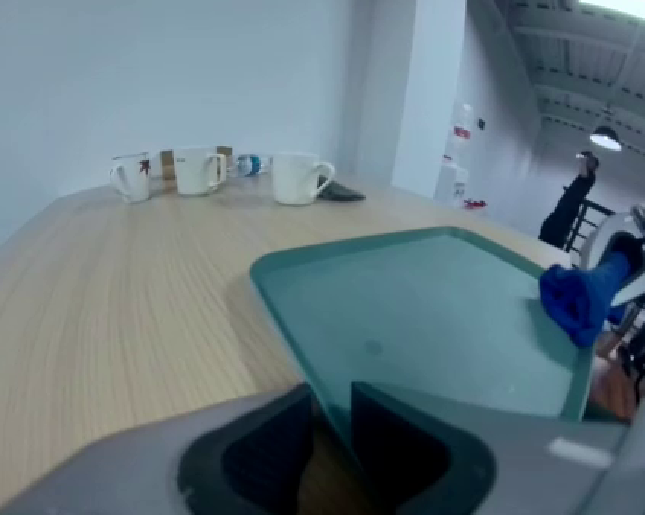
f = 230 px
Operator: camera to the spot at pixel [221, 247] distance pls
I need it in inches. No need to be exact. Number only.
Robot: 10
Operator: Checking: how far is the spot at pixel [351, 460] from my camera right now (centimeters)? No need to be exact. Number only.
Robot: 9
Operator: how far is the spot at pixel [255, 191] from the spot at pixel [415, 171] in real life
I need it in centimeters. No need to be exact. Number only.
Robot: 90
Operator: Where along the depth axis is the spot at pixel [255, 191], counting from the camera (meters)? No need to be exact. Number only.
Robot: 0.49
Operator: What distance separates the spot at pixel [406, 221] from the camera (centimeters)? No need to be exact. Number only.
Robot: 39
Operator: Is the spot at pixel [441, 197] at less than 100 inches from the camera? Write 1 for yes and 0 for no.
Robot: 1
